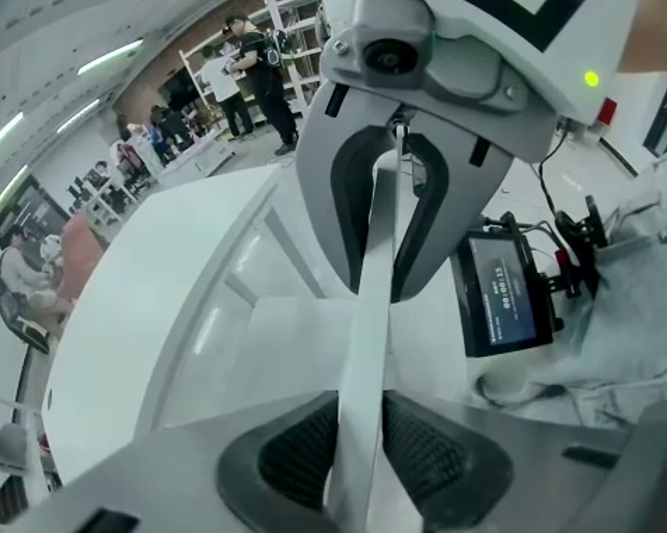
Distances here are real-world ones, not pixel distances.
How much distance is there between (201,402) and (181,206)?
1.075 m

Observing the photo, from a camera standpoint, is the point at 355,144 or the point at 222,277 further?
the point at 222,277

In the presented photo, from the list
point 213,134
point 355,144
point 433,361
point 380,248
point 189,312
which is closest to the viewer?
point 355,144

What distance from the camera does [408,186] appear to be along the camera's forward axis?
1.536 meters

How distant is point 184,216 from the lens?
45.4cm

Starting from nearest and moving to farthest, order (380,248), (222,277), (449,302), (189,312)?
(380,248), (189,312), (222,277), (449,302)

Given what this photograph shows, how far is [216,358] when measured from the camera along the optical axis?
3.583 feet

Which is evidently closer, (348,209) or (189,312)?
(348,209)

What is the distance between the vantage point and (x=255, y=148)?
2.871m

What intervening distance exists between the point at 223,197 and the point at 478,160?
48.3 centimetres

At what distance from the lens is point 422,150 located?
87 mm

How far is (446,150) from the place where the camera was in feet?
0.248

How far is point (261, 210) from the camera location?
438 mm

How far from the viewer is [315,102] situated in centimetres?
8.6

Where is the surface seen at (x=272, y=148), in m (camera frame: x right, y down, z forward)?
(-0.836, -1.586, 2.663)

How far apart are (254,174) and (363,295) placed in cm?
44.9

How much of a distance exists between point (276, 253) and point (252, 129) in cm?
352.4

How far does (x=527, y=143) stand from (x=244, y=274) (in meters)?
1.522

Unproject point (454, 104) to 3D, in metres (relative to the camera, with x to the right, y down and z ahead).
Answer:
(0.047, -0.068, 0.067)

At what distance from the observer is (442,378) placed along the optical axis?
0.754 metres

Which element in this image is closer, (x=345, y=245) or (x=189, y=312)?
(x=345, y=245)

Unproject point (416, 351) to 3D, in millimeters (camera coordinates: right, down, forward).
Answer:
(371, 383, 850)

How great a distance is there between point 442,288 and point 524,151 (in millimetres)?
1072
